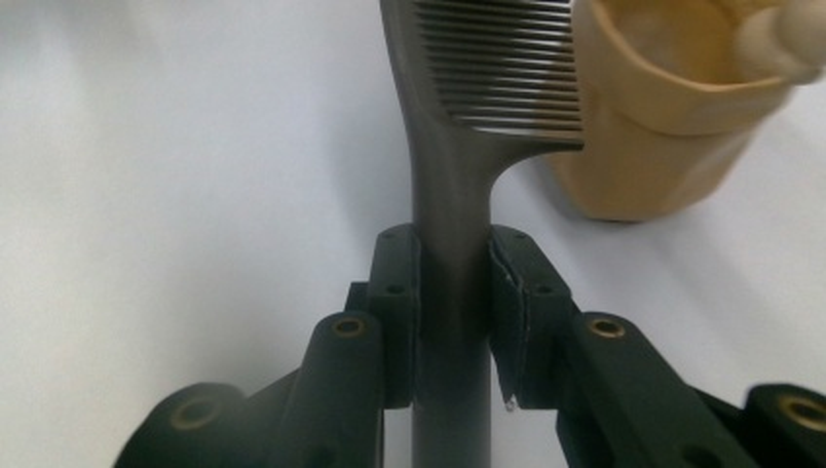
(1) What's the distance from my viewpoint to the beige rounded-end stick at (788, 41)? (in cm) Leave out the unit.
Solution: 11.8
